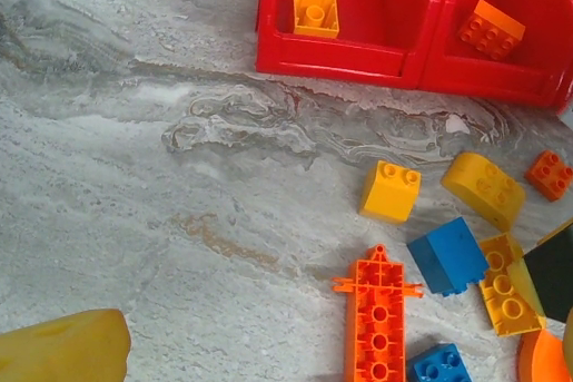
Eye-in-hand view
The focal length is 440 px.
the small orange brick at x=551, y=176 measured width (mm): 32
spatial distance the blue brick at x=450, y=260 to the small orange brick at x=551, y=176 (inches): 5.4
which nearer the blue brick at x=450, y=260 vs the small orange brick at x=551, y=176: blue brick
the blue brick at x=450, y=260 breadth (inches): 1.7
